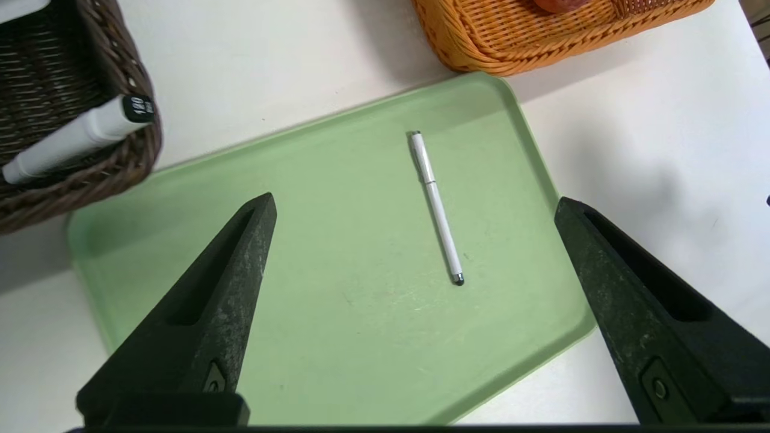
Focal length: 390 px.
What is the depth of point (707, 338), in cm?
7.1
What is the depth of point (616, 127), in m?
0.416
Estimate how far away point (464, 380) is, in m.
0.327
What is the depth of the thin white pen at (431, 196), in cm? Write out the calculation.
Actual size: about 13.9 cm
Edge pixels: (412, 131), (458, 285)
Size in the image = sqrt((458 - 412)^2 + (285 - 131)^2) = 161 px
Distance = focal length * actual size / size in the image = 390 * 13.9 / 161 = 33.7 cm
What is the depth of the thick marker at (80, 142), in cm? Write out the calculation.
Actual size: about 1.8 cm
Edge pixels: (70, 122), (87, 155)
Size in the image = sqrt((87 - 70)^2 + (155 - 122)^2) = 37 px
Distance = focal length * actual size / size in the image = 390 * 1.8 / 37 = 19.0 cm
